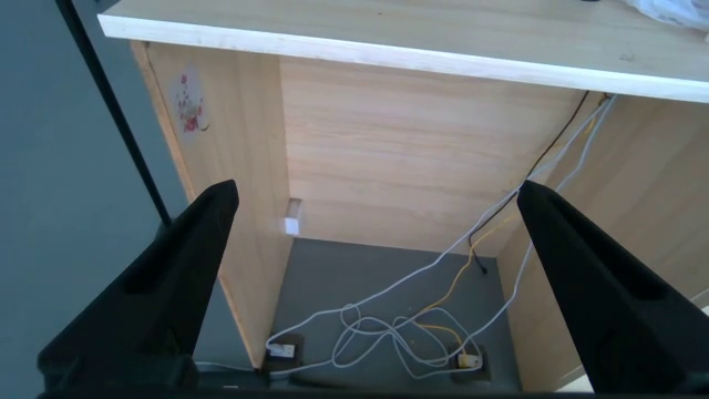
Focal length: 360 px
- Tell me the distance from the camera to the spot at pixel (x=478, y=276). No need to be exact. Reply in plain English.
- The range from the camera to the spot at pixel (x=478, y=276) is 1.3 metres.
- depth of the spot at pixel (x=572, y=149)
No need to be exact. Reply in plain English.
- From where the picture was taken, the spot at pixel (x=572, y=149) is about 1.0 metres away.
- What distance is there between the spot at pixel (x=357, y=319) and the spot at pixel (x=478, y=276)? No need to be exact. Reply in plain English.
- The distance separating the spot at pixel (x=357, y=319) and the spot at pixel (x=478, y=276) is roughly 0.5 metres.
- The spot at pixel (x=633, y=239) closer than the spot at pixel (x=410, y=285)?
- yes
